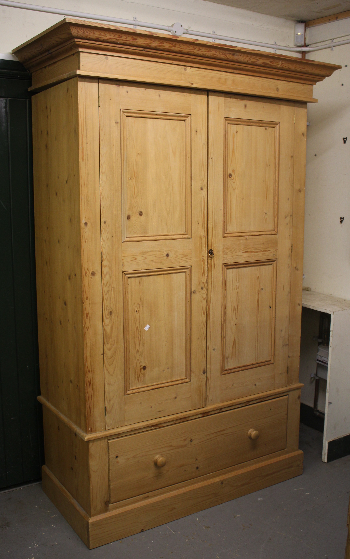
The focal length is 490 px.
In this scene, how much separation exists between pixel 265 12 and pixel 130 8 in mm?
999

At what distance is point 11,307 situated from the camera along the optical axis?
9.01 feet

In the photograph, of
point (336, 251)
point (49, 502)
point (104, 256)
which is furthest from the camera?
point (336, 251)

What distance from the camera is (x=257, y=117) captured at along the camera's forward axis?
2637 mm

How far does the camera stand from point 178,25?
288 centimetres

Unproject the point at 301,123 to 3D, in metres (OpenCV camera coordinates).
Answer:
(0.73, -0.89, 2.80)

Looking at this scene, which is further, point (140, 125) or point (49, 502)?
point (49, 502)

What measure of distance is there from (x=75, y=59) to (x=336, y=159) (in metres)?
1.93

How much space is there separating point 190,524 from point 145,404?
2.26 feet

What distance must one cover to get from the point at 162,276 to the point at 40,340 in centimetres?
87

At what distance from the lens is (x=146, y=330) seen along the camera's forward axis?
2461 mm

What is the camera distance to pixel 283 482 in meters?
2.96

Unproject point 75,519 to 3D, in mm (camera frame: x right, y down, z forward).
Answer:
(-508, 1223, 2490)

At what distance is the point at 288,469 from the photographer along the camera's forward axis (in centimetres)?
299

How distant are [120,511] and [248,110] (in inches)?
85.6

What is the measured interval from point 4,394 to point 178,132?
1732 mm

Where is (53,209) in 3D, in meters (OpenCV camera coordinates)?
(-0.62, -0.36, 2.50)

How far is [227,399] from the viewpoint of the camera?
2.75 meters

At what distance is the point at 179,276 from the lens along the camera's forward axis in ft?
8.27

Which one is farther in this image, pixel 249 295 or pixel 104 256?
pixel 249 295

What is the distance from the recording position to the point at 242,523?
2.55 meters

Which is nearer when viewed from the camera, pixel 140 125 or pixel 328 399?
pixel 140 125

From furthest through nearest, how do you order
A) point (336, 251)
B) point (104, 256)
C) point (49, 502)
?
point (336, 251)
point (49, 502)
point (104, 256)
